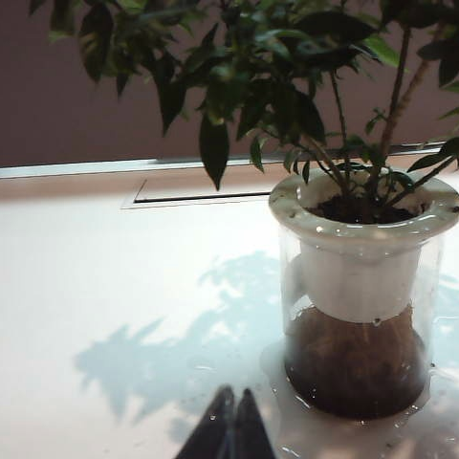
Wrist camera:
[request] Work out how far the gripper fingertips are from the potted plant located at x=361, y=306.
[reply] ~6.5 inches
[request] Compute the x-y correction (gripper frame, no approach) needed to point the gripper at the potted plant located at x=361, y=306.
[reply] right 2.2 inches and down 3.2 inches
